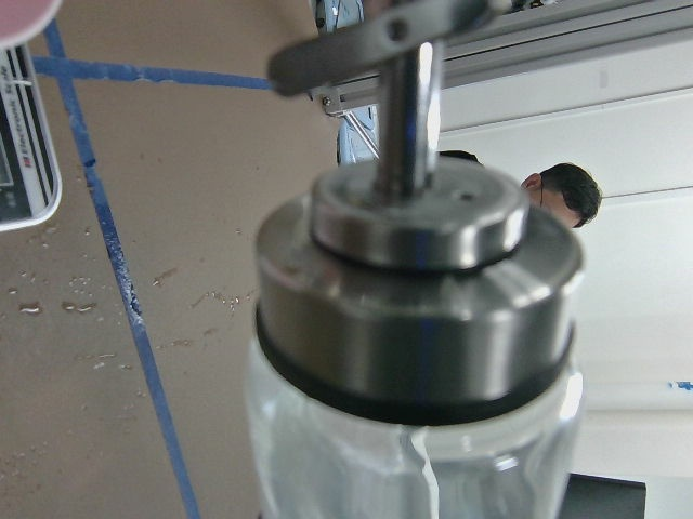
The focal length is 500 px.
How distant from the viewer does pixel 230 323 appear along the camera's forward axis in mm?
375

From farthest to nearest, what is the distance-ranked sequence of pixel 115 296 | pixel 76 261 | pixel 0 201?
pixel 115 296 > pixel 76 261 > pixel 0 201

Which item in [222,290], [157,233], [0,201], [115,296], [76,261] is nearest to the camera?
[0,201]

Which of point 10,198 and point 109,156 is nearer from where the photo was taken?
point 10,198

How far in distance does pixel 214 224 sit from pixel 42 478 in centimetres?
19.6

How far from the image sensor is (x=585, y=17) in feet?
1.59

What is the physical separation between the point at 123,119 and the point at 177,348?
0.14 metres

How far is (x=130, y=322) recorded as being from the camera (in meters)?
0.28

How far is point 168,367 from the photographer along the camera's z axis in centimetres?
30.7

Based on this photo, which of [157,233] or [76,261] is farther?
[157,233]

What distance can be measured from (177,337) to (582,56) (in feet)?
1.52

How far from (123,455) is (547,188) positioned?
1.35m

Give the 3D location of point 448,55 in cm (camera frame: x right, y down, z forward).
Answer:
(11.0, -22.1, 54.6)

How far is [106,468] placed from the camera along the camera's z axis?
0.839 ft

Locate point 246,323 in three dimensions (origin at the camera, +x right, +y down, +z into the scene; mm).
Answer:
(-80, 52, 397)

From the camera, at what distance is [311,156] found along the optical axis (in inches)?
22.04

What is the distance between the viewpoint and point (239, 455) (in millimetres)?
370

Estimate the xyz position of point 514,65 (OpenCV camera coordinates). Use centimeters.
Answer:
(17.6, -20.3, 52.7)

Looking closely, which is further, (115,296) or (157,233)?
(157,233)

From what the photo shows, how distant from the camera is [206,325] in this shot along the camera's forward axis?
1.141 ft

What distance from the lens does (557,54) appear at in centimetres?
50.8

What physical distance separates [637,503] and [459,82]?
672 mm

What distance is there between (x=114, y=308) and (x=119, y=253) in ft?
0.10
